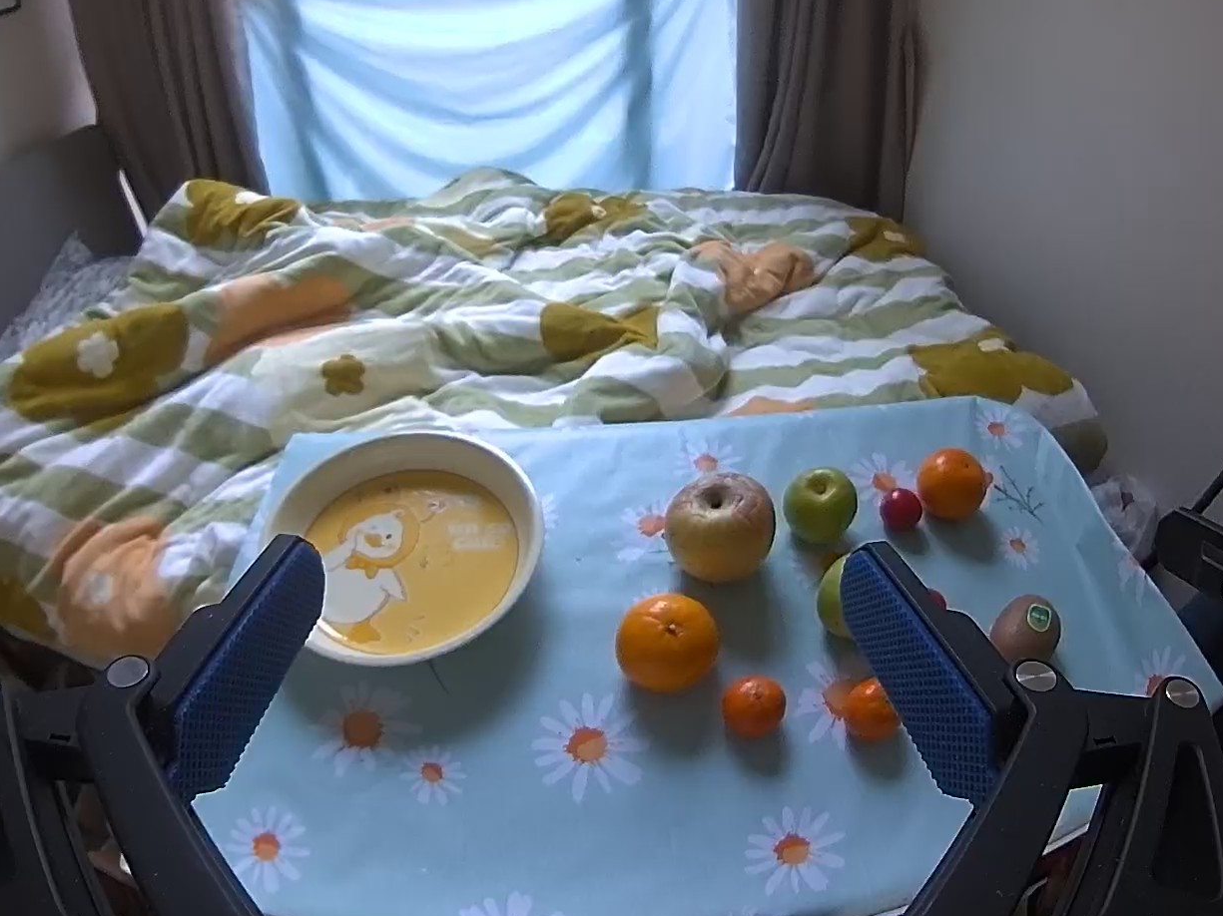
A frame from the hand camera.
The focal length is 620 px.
Which side border of the image, left or right, has more space between it and the kiwi? -> Left
If I poke the kiwi on its right side, will it slide toward the centre of the photo? -> Yes
